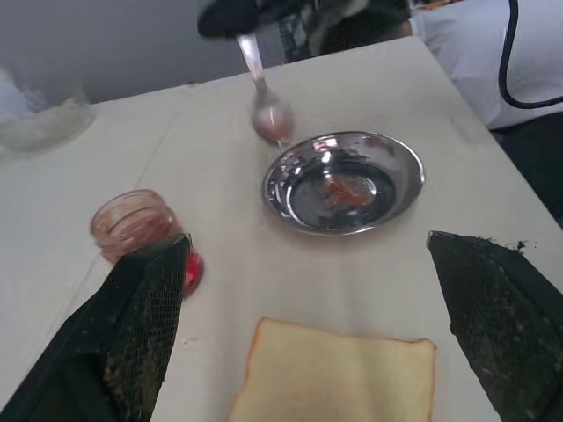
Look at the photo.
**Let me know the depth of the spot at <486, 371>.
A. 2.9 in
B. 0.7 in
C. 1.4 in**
A

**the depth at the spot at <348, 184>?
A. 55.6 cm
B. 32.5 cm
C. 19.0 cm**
B

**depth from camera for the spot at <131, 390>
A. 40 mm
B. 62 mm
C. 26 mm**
B

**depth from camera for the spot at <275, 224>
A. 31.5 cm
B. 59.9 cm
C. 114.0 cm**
A

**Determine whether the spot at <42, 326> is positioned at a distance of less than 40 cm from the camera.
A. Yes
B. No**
A

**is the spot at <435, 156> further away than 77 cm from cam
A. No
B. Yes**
A

